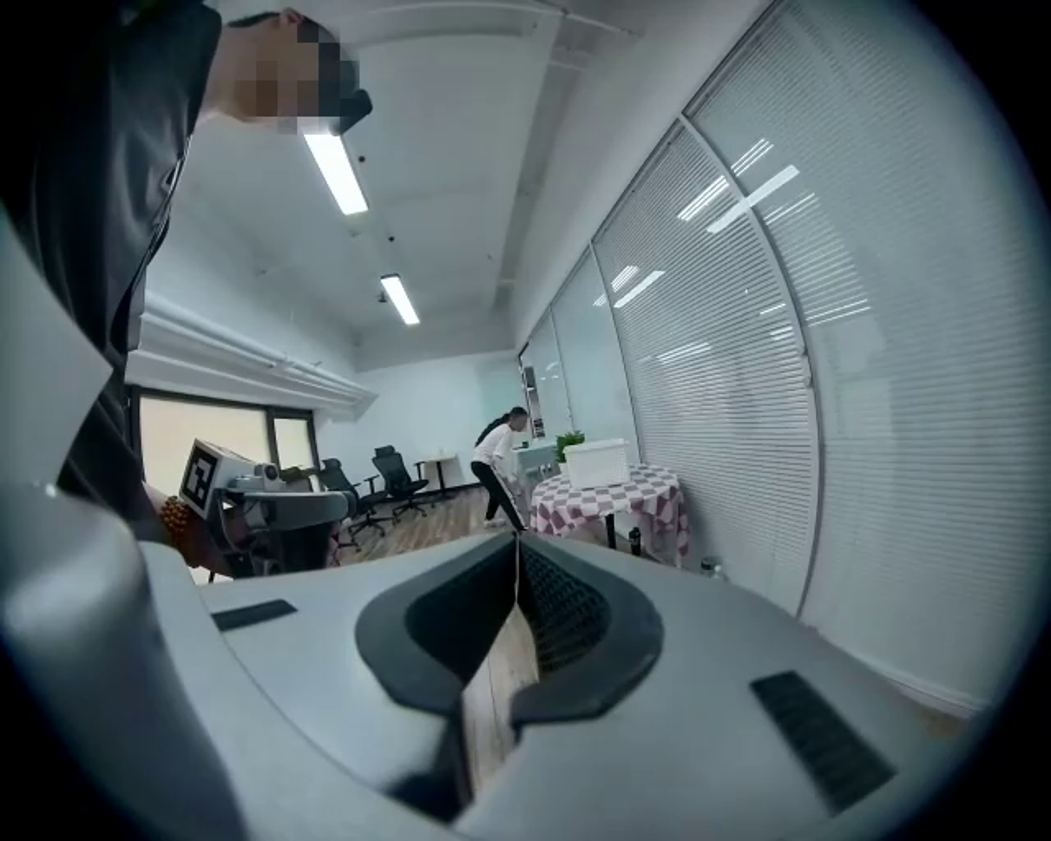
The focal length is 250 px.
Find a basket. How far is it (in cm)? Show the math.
Position in the image: (596, 460)
Opposite edges: (566, 468), (627, 460)
Size in pixels = √((627 − 566)² + (468 − 460)²) = 62 px
Real size ≈ 32.0 cm
Distance = focal length × real size / size in pixels = 250 × 32.0 / 62 = 129.0 cm
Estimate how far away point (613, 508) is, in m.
0.963
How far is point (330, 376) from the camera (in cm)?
257.9
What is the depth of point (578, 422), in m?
2.534
